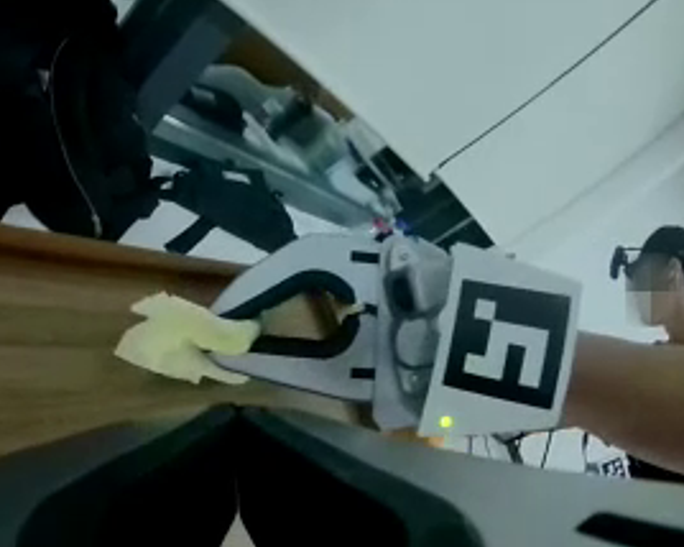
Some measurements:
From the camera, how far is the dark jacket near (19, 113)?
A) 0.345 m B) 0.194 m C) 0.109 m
A) 0.345 m

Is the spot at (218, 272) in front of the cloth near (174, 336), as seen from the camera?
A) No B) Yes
A) No

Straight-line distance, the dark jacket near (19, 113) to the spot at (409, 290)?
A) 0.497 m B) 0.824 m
A) 0.497 m

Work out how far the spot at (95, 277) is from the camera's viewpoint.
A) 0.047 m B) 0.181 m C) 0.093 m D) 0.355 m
B) 0.181 m

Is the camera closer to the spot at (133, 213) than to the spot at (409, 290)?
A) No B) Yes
A) No

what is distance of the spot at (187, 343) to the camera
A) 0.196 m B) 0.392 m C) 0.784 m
A) 0.196 m

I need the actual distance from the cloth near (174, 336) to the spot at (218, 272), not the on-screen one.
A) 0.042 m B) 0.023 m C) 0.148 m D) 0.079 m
D) 0.079 m

